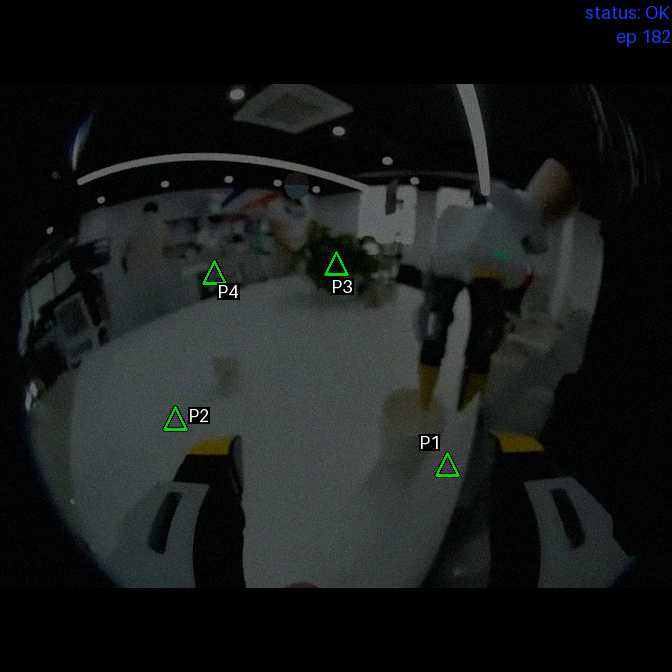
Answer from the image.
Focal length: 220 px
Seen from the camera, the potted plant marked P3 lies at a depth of 76.6cm.
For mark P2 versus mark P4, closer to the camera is mark P2.
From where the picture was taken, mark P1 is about 26.9cm away.
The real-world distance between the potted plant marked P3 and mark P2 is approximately 68.7cm.
